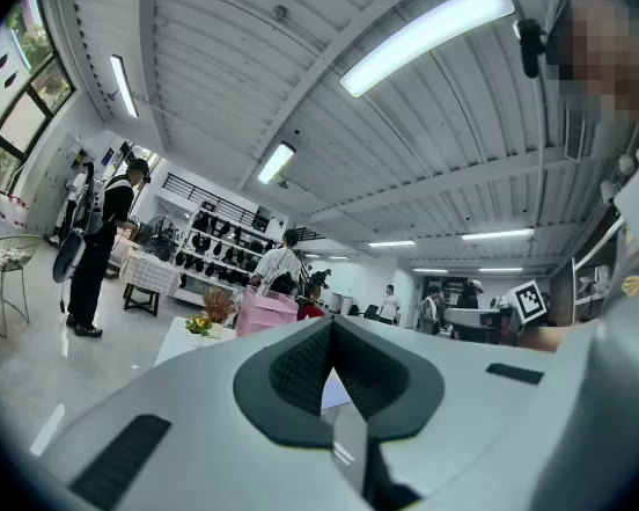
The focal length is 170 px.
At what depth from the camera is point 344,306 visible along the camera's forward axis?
6786 mm

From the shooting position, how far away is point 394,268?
546.8 cm

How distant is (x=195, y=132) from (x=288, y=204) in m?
2.852

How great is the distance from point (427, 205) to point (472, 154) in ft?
4.321

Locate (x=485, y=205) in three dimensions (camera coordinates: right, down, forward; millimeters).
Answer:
(2727, -755, 2067)

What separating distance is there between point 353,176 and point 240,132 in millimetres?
1993

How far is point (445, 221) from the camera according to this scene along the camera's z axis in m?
3.001

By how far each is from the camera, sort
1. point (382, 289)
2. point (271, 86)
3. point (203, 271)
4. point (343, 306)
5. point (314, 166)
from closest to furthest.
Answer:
point (271, 86) → point (314, 166) → point (203, 271) → point (382, 289) → point (343, 306)

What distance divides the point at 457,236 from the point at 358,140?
10.730ft

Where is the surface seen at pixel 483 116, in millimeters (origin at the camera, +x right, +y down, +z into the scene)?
(1570, -1312, 934)

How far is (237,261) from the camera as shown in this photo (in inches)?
143.82

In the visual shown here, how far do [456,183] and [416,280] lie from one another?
16.126ft

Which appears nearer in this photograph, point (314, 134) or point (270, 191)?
point (314, 134)

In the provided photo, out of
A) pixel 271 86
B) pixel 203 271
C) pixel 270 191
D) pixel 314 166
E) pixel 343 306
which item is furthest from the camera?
pixel 343 306

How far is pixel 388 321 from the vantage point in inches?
176.90

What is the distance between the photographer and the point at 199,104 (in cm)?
176.1

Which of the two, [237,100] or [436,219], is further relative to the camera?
[436,219]

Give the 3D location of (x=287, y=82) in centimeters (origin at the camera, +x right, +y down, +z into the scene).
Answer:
(-38.5, -179.3, 132.2)

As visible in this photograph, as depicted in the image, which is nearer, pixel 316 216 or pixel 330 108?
pixel 330 108

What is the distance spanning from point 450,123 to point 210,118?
3.303 metres

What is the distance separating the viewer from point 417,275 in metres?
5.968

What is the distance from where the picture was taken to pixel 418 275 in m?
5.983

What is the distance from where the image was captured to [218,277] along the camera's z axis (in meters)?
3.486
